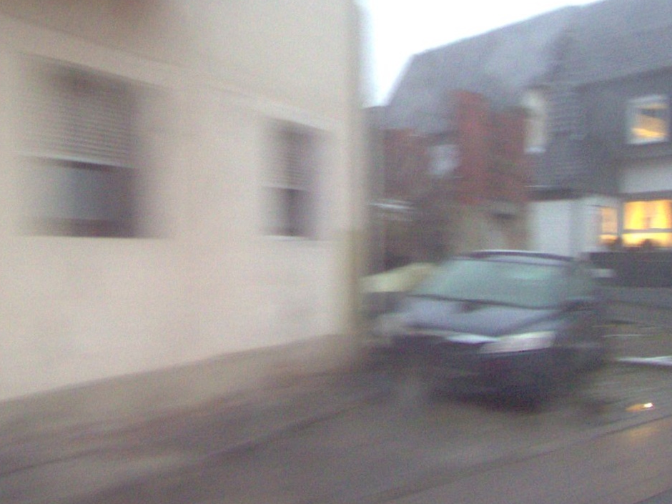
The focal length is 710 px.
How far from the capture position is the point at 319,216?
835cm

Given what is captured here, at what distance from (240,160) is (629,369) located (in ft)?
19.5

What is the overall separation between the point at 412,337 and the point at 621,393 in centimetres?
247

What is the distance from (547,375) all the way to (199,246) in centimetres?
349

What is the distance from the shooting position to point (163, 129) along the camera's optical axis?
18.9 feet

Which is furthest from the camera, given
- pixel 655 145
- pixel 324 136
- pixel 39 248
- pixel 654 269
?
pixel 655 145

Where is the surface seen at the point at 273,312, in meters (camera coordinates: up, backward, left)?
(-0.59, -7.16, 0.65)

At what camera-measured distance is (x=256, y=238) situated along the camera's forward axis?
6.93 metres

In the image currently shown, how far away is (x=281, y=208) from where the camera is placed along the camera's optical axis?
796 cm

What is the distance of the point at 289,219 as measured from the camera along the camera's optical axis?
7.98 m

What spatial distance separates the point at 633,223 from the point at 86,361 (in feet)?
78.3

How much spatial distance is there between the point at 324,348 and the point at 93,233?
3.36m

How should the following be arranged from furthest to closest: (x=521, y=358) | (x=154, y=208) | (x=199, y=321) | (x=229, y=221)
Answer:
(x=521, y=358) → (x=229, y=221) → (x=199, y=321) → (x=154, y=208)

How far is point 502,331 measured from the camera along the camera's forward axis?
7.12 metres

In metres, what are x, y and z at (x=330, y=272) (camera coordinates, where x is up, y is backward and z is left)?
(-0.22, -8.29, 0.09)

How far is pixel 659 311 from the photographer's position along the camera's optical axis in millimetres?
16143

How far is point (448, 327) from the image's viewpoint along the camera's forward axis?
726 cm

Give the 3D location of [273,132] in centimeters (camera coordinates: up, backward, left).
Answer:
(124, -767, 69)

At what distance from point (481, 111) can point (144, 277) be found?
29.3 ft

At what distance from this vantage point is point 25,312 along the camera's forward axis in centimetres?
443

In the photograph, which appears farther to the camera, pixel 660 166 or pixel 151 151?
pixel 660 166

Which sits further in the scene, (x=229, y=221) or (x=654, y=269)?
(x=654, y=269)
